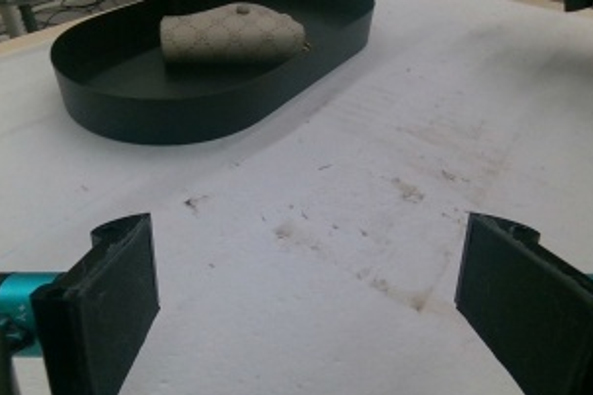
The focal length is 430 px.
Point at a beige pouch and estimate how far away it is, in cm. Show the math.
Location: (237, 34)
Endpoints: (161, 33), (304, 33)
Span in pixels = 304 - 161 = 143 px
True span ≈ 10.7 cm
Depth = focal length * true span / span in pixels = 430 * 10.7 / 143 = 32.2 cm
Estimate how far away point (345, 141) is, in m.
0.27
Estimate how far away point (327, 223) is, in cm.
21.5
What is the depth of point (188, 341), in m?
0.16
